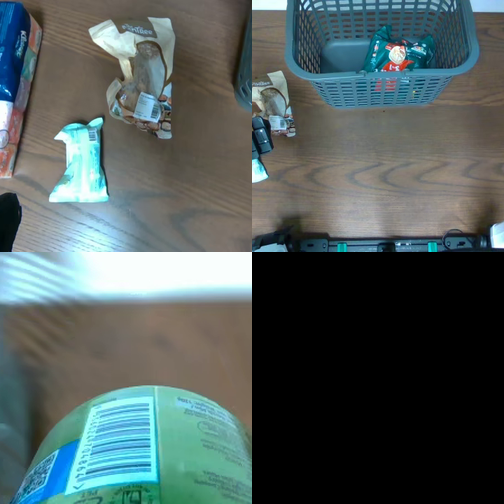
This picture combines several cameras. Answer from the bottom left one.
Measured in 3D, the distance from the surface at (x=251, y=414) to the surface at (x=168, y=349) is 15.3 centimeters.
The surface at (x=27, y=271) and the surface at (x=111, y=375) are 18.8 centimeters apart.
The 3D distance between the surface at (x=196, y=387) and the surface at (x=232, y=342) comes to 9.4 centimeters.
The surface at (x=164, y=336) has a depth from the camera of 55.6 centimeters.
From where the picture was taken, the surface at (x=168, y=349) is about 54.7 centimeters away.
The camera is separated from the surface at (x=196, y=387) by 52.3 centimeters.
